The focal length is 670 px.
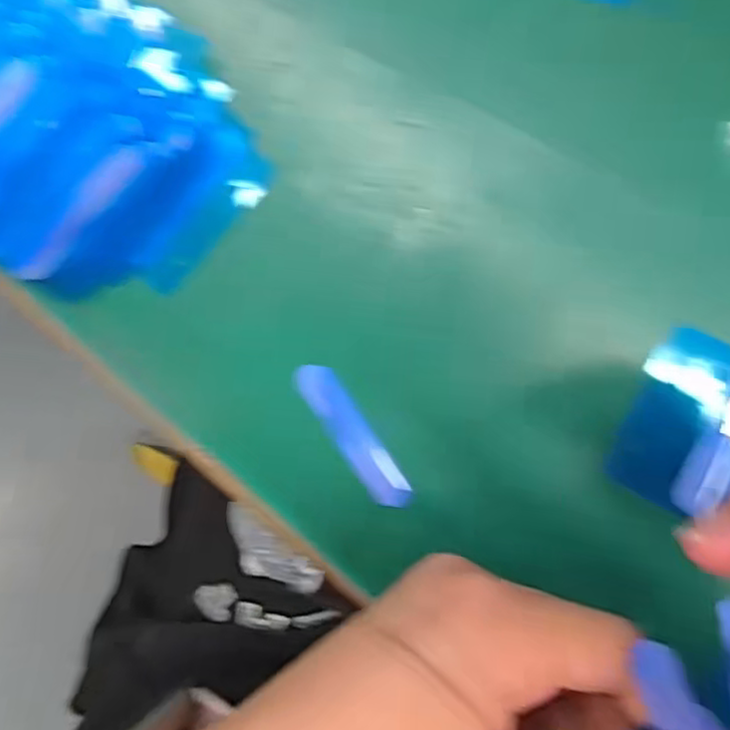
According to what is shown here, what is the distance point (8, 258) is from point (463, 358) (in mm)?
145

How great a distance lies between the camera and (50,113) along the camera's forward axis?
173 mm

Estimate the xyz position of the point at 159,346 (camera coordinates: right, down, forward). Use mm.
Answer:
(-68, -8, 223)

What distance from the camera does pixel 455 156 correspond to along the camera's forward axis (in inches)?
8.66

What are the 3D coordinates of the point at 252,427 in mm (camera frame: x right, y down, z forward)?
(-39, 18, 235)

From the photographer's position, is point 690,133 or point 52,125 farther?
point 690,133

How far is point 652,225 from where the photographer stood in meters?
0.218

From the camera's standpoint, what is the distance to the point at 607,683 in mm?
177

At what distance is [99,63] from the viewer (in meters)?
0.177

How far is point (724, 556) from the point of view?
149 mm

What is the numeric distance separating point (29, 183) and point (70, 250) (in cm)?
2.4

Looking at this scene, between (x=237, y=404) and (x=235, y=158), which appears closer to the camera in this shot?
(x=235, y=158)

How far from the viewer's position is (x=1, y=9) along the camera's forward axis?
165 mm

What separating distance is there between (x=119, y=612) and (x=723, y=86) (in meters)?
0.435

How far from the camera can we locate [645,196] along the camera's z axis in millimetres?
217

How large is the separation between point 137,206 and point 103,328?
43 mm

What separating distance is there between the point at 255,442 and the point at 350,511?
39 mm

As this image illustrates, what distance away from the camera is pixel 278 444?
236 millimetres

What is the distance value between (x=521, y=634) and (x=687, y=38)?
184 millimetres

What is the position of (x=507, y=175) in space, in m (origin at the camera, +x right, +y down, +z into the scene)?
(0.048, -0.066, 0.220)

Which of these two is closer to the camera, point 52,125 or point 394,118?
point 52,125
